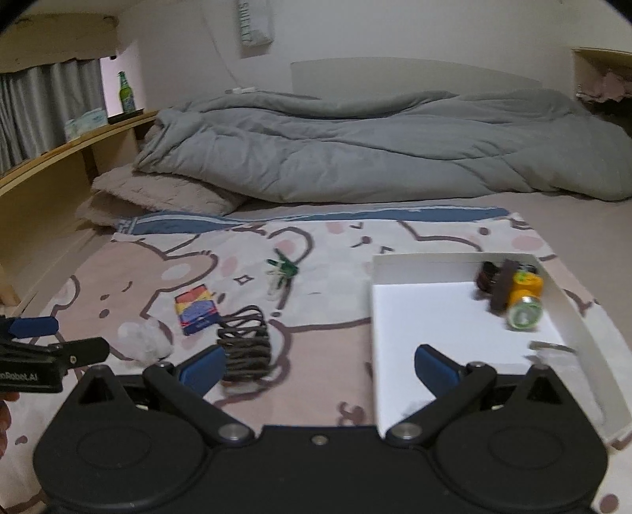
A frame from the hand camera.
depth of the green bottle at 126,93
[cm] roughly 92 cm
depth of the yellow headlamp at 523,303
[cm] roughly 30 cm
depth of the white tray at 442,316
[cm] roughly 36 cm
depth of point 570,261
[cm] roughly 43 cm
